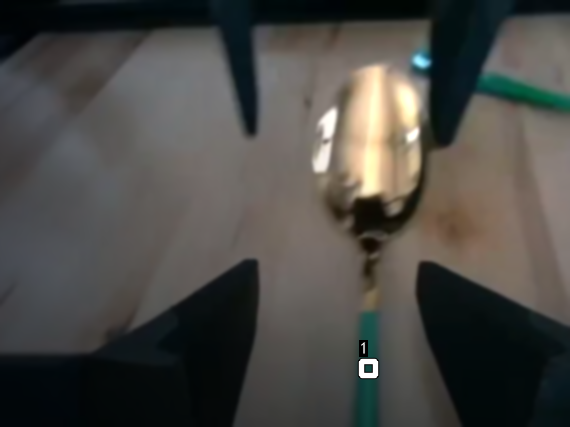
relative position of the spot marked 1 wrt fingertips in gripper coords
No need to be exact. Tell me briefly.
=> Move the gripper 1 cm right, 2 cm down and 1 cm back.
